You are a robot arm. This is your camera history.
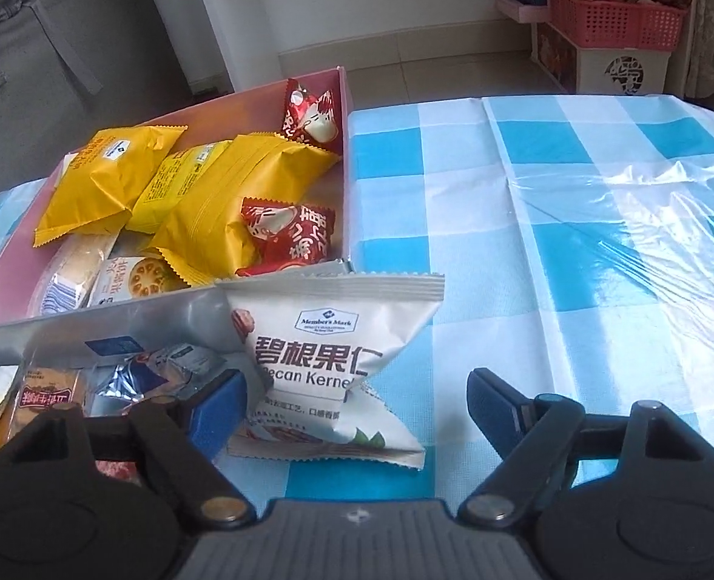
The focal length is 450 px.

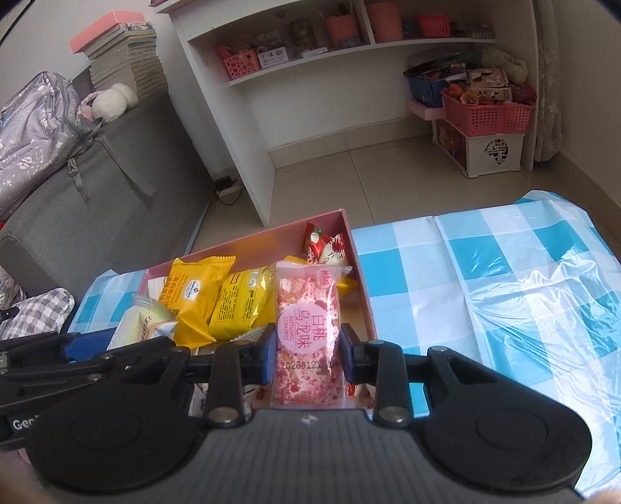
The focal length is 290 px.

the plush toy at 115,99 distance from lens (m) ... 0.562
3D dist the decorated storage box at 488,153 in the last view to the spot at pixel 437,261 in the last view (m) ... 0.764
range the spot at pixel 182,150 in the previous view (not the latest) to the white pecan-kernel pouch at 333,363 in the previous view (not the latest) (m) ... 0.263
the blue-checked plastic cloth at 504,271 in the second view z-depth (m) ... 0.229
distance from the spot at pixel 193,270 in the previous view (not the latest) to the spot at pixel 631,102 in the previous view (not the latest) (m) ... 0.344
